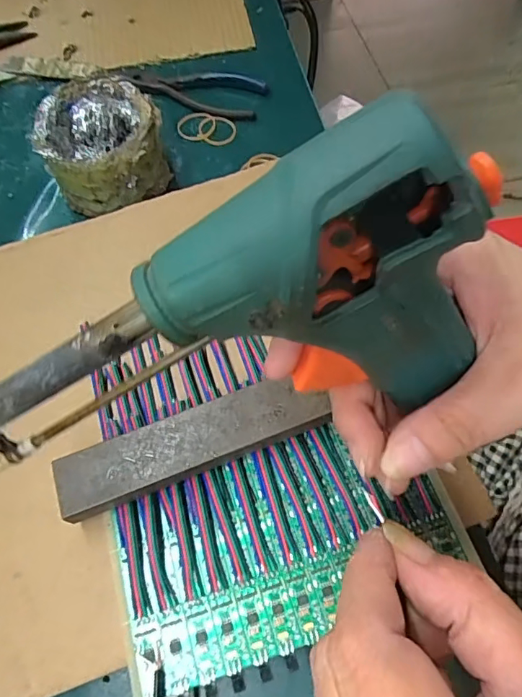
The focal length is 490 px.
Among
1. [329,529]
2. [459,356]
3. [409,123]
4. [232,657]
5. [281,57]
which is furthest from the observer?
[281,57]

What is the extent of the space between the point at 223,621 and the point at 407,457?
125 mm

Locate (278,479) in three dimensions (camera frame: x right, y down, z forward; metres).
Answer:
(0.009, 0.067, 0.247)

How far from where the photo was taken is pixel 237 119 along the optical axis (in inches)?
16.42

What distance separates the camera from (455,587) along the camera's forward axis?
0.134 m

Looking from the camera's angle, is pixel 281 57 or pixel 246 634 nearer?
pixel 246 634

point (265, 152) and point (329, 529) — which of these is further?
point (265, 152)

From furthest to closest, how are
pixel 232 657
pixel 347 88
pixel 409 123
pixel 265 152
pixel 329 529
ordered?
pixel 347 88, pixel 265 152, pixel 329 529, pixel 232 657, pixel 409 123

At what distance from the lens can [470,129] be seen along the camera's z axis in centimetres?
144.1

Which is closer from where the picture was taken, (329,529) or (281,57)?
(329,529)

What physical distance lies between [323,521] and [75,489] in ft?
0.394

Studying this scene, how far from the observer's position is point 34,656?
21.9cm

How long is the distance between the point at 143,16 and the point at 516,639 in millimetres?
563

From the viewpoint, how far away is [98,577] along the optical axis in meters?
0.235

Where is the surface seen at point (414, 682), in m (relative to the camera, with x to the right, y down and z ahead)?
(0.034, 0.073, 0.107)

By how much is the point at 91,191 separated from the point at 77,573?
0.252m

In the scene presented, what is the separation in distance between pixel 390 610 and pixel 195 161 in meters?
0.364

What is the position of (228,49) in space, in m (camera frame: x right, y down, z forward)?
(-0.031, -0.280, 0.455)

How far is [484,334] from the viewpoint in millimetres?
164

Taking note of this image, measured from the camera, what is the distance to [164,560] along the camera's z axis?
0.766 feet

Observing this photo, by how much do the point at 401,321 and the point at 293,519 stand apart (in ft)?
0.441

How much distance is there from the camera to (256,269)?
0.397 ft

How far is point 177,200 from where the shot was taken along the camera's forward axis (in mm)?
338
